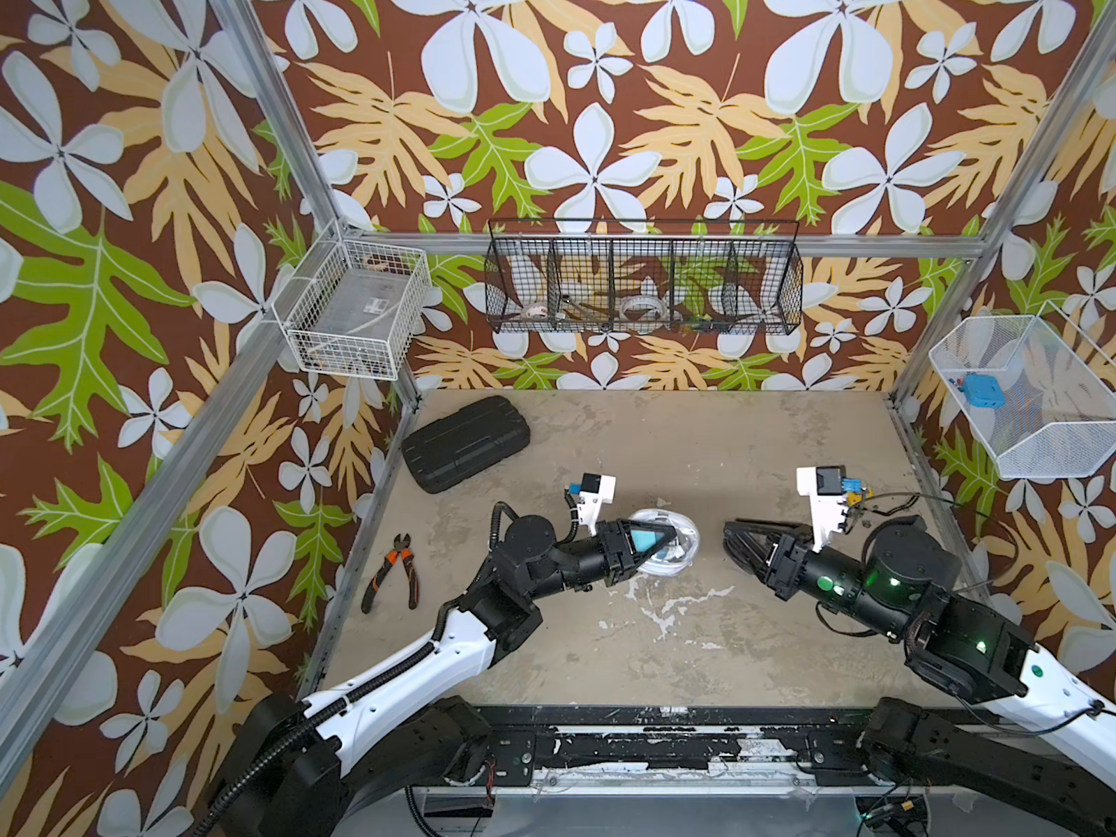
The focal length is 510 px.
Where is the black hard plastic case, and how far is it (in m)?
(436, 455), 1.043 m
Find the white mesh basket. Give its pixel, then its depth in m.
(1045, 402), 0.831 m
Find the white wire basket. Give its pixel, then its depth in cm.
(349, 308), 86.9 cm
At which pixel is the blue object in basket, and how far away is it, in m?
(985, 390), 0.870 m
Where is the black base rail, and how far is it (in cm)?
(830, 745), 76.8 cm
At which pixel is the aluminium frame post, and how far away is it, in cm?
(337, 219), 90.5 cm
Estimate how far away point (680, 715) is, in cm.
81.6
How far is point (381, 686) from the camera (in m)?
0.472
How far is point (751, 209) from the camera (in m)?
0.919
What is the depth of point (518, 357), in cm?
120.1
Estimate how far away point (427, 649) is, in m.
0.519
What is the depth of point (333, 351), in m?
0.791
